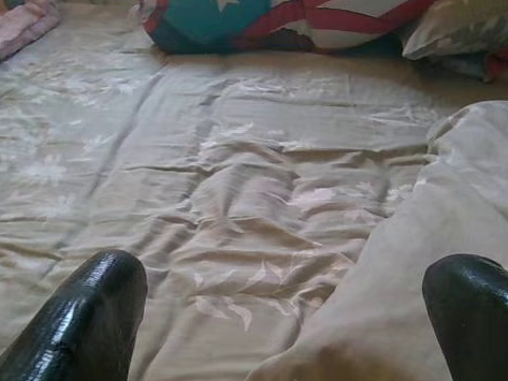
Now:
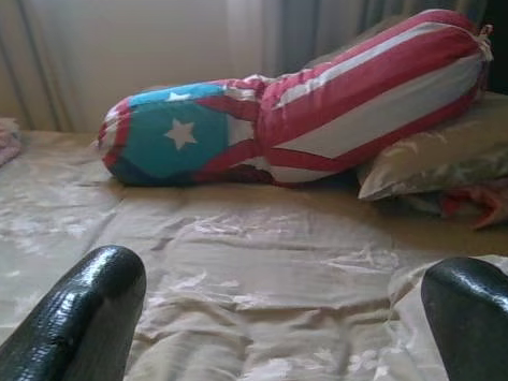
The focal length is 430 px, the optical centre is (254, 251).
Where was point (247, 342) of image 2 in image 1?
[294, 177]
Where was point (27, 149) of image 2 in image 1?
[66, 20]
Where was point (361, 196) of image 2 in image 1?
[405, 54]
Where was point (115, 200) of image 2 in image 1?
[159, 64]
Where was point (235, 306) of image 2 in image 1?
[282, 148]
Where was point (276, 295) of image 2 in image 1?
[320, 141]
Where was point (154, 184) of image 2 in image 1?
[195, 49]
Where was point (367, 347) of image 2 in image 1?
[404, 182]
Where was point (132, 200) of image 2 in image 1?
[176, 64]
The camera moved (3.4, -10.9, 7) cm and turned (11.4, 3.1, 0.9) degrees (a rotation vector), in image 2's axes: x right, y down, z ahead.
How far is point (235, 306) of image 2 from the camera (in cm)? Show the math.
Same point in image 1: (282, 148)
Lens distortion: small
Without the rotation = (282, 148) rotated by (-11.4, -3.1, -0.9) degrees = (257, 235)
Parallax in y = 235 - 306 = -71 px
Pixels from centre = 235 - 251 = -16 px
Depth = (focal length × move down - pixels from centre × move ahead) / parallax = (430 × (-10.9) - (-16) × 7) / (-71) = (-4687 - (-112)) / (-71) = -4575 / (-71) = 64.4 cm
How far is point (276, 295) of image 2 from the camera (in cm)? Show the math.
Same point in image 1: (320, 141)
Lens distortion: small
Without the rotation = (320, 141) rotated by (-11.4, -3.1, -0.9) degrees = (294, 228)
Parallax in y = 228 - 295 = -67 px
Pixels from centre = 228 - 251 = -23 px
Depth = (focal length × move down - pixels from centre × move ahead) / parallax = (430 × (-10.9) - (-23) × 7) / (-67) = (-4687 - (-161)) / (-67) = -4526 / (-67) = 67.6 cm
